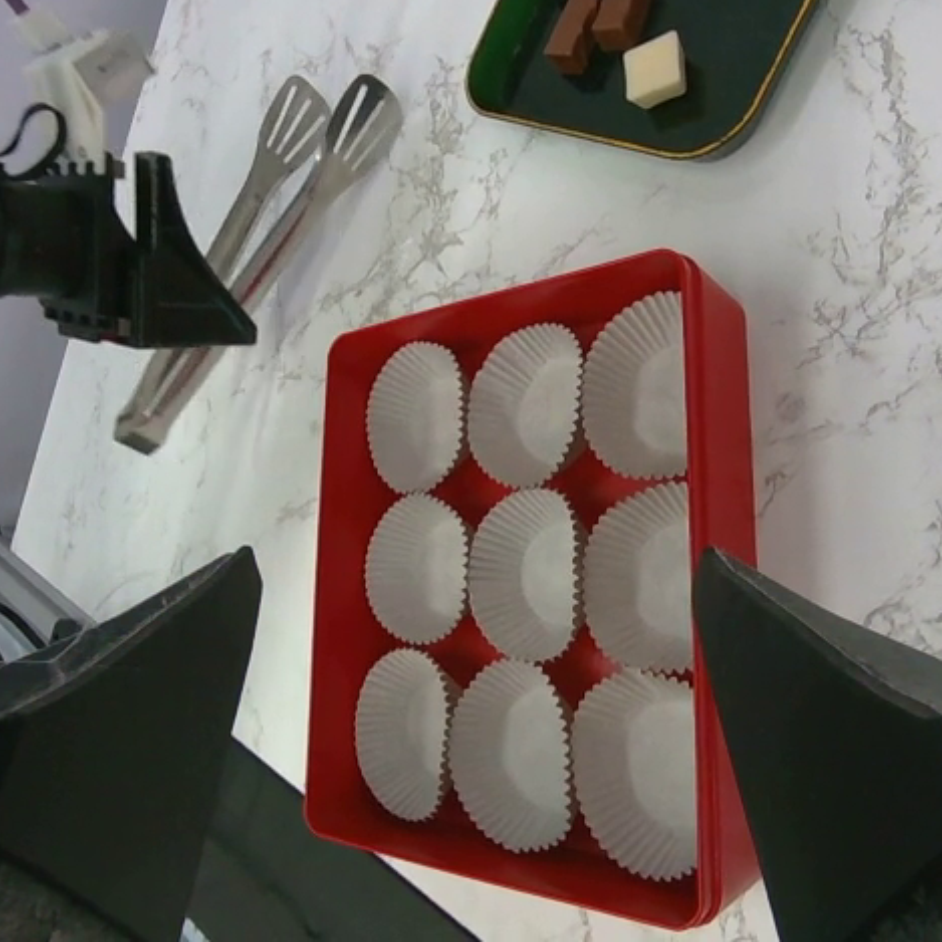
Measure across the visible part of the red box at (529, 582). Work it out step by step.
True size ≈ 24.9 cm
Edges: (528, 284), (532, 893)
Size in pixels = sqrt((532 - 528)^2 + (893 - 284)^2) = 609 px
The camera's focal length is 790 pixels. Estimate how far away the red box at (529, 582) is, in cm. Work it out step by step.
Distance from the camera = focal length * true size / size in pixels = 790 * 24.9 / 609 = 32.3 cm
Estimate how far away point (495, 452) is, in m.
0.382
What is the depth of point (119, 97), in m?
0.408
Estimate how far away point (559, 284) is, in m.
0.334
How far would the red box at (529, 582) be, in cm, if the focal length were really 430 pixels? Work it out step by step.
Distance from the camera = focal length * true size / size in pixels = 430 * 24.9 / 609 = 17.6 cm
